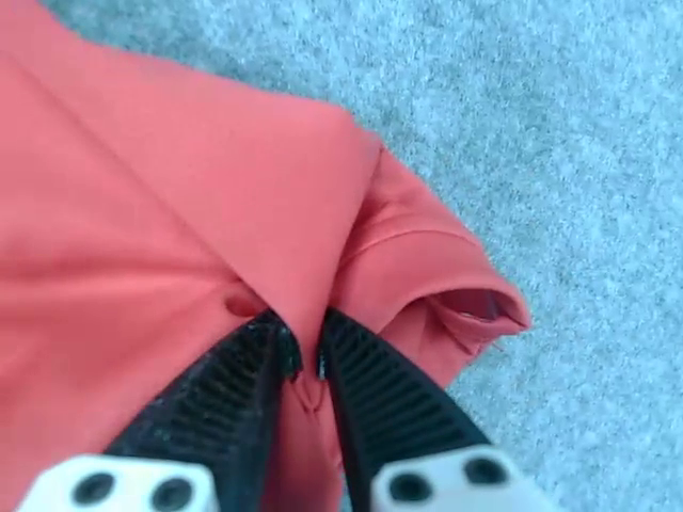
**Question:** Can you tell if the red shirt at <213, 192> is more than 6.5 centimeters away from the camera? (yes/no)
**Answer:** yes

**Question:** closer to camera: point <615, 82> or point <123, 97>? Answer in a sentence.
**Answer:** Of point <615, 82> and point <123, 97>, nearest the camera position is point <123, 97>.

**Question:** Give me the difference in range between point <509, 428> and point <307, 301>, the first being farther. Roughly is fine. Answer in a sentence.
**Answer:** The distance from the camera to point <509, 428> exceeds that to point <307, 301> by 6 centimeters.

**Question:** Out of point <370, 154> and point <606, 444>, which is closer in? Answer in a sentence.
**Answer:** Of point <370, 154> and point <606, 444>, the lower depth value goes to point <370, 154>.

